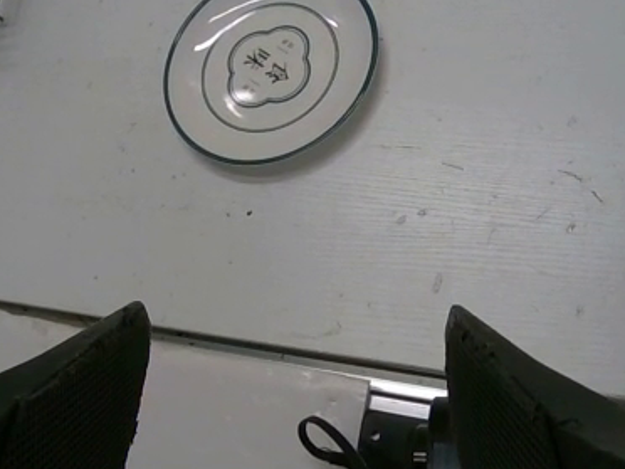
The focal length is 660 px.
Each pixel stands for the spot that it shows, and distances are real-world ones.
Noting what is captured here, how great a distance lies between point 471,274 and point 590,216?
0.282 feet

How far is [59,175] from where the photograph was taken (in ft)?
1.893

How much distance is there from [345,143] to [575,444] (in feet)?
1.423

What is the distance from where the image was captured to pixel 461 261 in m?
0.445

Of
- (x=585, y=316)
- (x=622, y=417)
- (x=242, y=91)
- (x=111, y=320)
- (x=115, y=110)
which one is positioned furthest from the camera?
(x=115, y=110)

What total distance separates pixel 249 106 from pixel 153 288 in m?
0.161

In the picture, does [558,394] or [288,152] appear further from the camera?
[288,152]

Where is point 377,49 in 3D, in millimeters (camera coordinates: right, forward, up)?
(49, 498, 139)

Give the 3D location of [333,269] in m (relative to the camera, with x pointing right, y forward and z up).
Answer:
(0.015, 0.471, -0.025)

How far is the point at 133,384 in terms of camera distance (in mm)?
136

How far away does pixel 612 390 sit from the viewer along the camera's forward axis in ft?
1.286

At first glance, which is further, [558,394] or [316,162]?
[316,162]

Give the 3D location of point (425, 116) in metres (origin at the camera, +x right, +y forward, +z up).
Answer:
(0.083, 0.484, 0.086)

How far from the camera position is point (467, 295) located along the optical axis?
0.436 meters

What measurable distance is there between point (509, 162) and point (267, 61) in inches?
8.22

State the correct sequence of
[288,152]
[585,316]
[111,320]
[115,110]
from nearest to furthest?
[111,320] < [585,316] < [288,152] < [115,110]

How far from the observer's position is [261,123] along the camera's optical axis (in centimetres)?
51.6

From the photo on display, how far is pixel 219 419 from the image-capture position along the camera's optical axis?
461 millimetres

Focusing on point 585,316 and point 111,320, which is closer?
point 111,320

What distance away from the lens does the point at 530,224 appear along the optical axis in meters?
0.437

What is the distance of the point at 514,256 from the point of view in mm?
434

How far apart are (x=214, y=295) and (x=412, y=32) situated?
0.251 m

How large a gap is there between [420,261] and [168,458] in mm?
225
